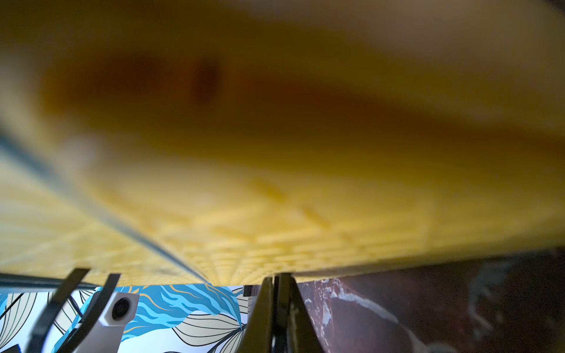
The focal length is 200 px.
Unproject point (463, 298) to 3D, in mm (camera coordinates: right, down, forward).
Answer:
(52, 33, 56)

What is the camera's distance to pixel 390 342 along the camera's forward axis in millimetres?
79

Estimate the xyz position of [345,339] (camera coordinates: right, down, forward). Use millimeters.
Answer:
(37, 84, 107)

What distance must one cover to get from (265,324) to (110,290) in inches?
4.35

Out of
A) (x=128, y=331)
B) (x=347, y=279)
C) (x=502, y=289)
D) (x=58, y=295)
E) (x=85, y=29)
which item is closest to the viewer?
(x=85, y=29)

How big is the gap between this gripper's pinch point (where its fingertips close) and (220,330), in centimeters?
61.5

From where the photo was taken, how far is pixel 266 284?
0.080 meters

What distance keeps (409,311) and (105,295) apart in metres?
0.160

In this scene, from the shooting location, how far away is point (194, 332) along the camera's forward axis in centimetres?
55.0

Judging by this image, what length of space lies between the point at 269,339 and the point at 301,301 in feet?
0.069

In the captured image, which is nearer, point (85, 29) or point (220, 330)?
point (85, 29)

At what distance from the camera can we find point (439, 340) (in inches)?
2.40

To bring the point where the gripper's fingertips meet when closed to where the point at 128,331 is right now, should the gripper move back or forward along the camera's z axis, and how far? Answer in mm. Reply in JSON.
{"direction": "forward", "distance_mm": 426}

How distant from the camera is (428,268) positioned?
6.6 cm

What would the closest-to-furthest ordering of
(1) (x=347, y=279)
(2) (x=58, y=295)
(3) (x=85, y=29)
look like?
(3) (x=85, y=29) → (2) (x=58, y=295) → (1) (x=347, y=279)

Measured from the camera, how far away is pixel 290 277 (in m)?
0.087

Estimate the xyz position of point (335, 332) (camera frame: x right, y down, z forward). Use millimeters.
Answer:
(34, 88, 117)

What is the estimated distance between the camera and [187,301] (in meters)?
0.577

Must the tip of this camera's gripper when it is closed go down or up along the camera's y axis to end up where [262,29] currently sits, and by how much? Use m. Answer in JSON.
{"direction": "up", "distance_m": 0.068}

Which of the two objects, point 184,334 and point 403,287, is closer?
point 403,287

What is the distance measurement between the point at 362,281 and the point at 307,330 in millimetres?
46

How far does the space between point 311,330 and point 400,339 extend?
0.038 metres

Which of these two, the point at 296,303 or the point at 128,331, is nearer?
the point at 296,303

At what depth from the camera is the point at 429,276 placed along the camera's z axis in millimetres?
66

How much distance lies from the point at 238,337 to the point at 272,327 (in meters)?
0.012

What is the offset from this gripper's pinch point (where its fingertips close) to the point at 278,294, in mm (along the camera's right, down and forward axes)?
(0, -6, -17)

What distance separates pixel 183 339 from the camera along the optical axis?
539 mm
